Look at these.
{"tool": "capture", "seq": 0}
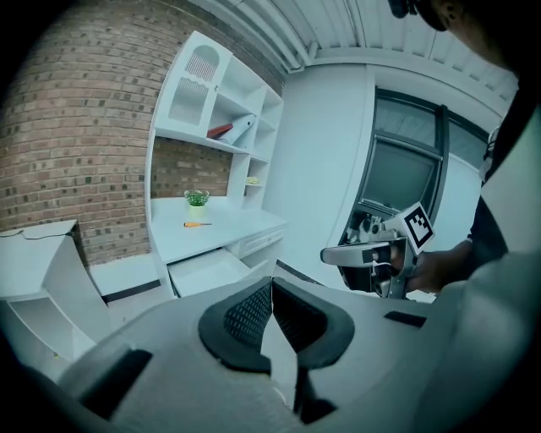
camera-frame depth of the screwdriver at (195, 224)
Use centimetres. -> 68.2 cm.
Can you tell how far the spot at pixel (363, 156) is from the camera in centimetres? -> 98.2 cm.
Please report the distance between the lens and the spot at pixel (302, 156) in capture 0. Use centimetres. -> 129.6 cm.
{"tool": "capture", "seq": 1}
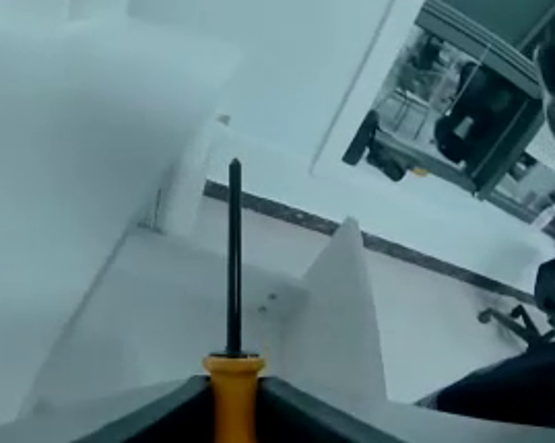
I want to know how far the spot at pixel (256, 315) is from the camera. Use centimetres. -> 39.8 cm.
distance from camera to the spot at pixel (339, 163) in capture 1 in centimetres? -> 129.6 cm.
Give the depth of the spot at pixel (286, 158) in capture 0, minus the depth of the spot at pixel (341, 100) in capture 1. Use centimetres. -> 25.7 cm.
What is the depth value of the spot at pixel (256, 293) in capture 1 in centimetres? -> 38.8 cm.
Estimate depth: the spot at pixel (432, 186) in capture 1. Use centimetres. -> 153.0 cm.
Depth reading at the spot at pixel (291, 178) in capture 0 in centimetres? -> 139.5 cm.
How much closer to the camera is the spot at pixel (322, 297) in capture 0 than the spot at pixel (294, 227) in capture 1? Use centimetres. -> 142.8 cm.
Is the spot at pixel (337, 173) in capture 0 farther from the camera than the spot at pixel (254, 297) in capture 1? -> Yes.
